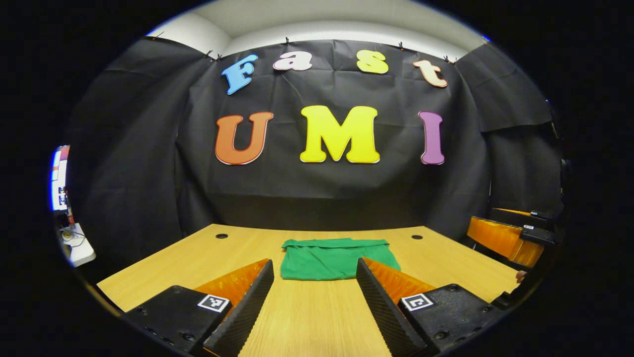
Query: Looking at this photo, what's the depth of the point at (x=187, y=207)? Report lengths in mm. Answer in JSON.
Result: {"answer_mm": 634}
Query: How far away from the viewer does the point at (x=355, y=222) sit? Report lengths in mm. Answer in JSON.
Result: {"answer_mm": 751}
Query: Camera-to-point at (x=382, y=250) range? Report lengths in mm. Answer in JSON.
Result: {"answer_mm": 435}
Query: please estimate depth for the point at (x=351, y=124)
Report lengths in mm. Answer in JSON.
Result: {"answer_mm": 696}
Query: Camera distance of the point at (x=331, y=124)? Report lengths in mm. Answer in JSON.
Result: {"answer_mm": 697}
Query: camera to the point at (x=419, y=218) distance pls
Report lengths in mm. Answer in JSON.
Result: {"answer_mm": 727}
